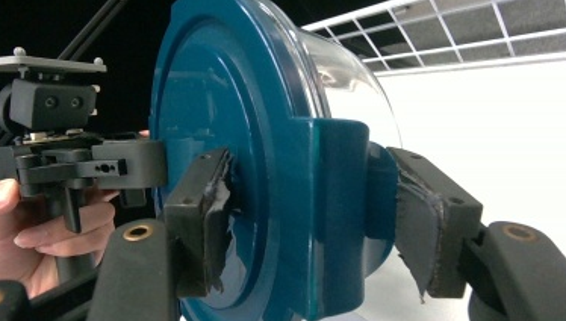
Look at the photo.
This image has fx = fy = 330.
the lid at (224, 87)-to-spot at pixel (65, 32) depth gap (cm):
77.6
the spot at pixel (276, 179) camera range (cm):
8.5
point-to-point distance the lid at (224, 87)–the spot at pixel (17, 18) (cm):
102.7
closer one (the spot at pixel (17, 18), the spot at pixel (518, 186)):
spot at pixel (518, 186)
